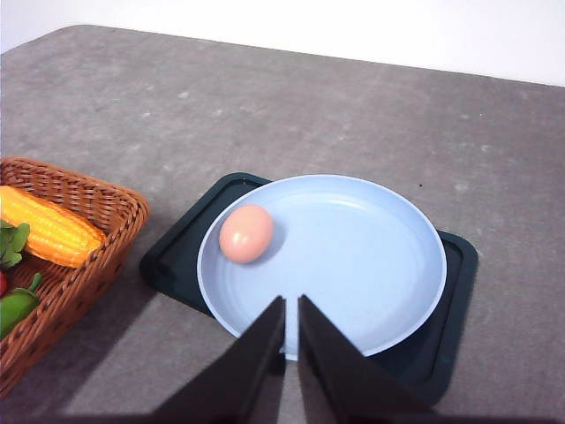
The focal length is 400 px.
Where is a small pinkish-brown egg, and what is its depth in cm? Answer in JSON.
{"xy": [245, 233], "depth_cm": 33.1}
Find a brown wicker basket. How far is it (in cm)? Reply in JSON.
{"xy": [115, 208], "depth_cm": 34.9}
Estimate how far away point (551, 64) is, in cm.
56.9
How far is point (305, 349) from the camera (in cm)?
9.3
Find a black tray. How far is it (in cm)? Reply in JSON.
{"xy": [420, 361], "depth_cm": 28.3}
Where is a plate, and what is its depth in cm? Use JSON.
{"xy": [351, 246], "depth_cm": 35.8}
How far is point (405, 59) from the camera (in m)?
0.646
